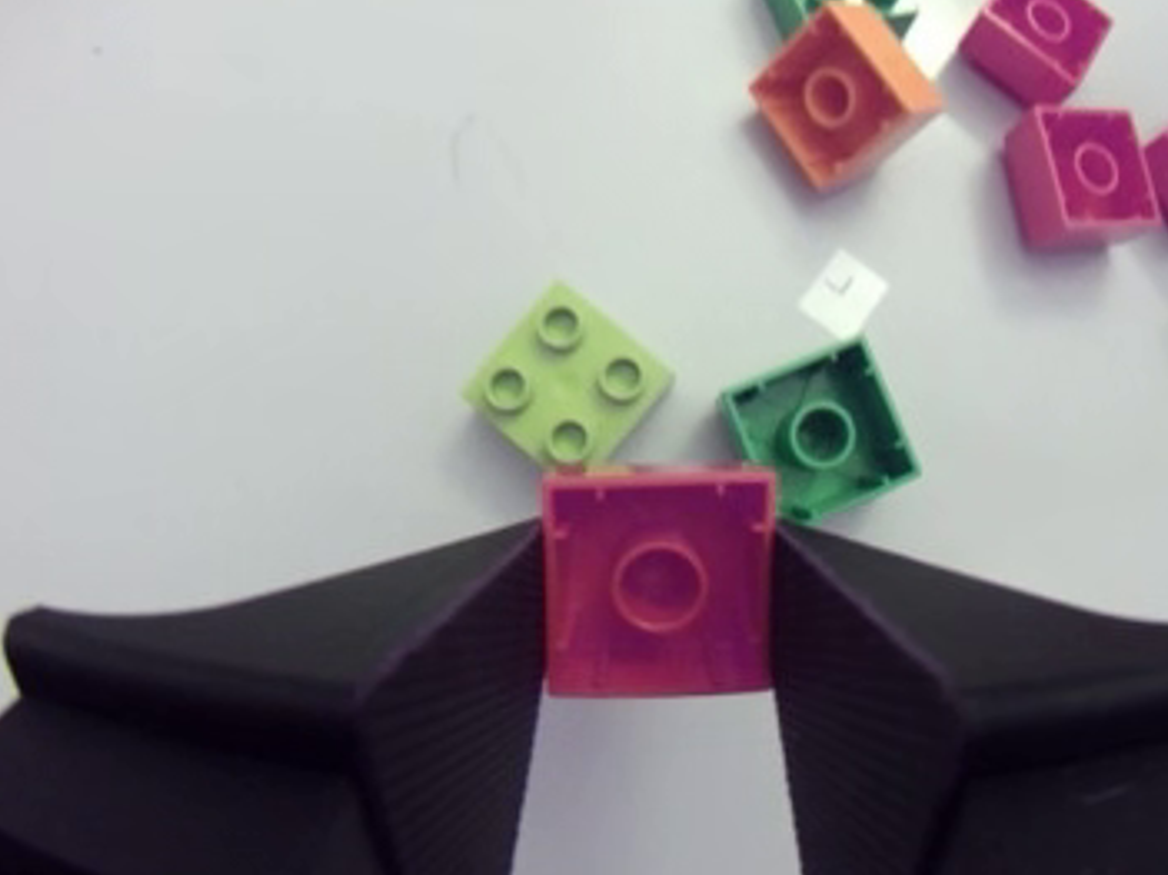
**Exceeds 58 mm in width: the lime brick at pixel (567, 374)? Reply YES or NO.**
NO.

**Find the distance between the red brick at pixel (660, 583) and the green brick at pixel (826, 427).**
It's about 6.5 cm.

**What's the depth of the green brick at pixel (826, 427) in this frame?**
About 15.3 cm.

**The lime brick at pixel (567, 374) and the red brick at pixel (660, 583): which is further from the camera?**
I'd go with the lime brick.

